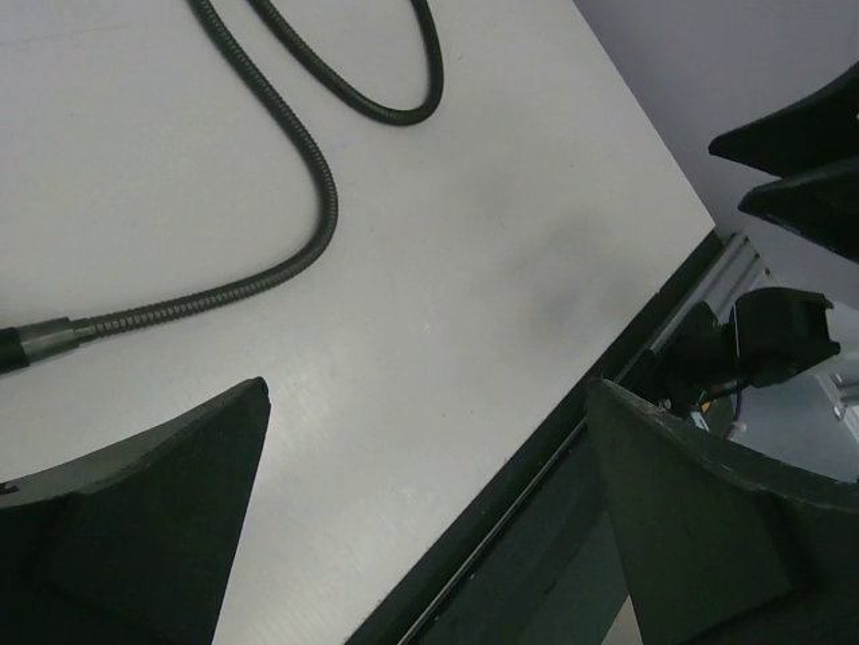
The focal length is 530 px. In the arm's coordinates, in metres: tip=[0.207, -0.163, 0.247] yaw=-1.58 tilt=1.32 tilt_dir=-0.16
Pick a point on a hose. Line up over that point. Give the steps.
Hose: pixel (87, 329)
Going straight down, the gripper lands at: (241, 476)
Offset right in the image: about -0.101 m
Offset up in the image: about 0.075 m
Image right, in the arm's axes = (cos(yaw), sin(yaw)) = (cos(-1.58), sin(-1.58)) = (-0.009, -1.000)
Image up, in the arm's axes = (-sin(yaw), cos(yaw)) = (1.000, -0.009)
Move = offset right * image right + offset up * image up = -0.101 * (-0.009, -1.000) + 0.075 * (1.000, -0.009) = (0.076, 0.100) m
New position = tip + move = (0.207, -0.163) + (0.076, 0.100) = (0.283, -0.063) m
Length of the move = sqrt(0.076^2 + 0.100^2) = 0.126 m
Lined up to begin with (within 0.02 m)? 0.126 >= 0.02, so no
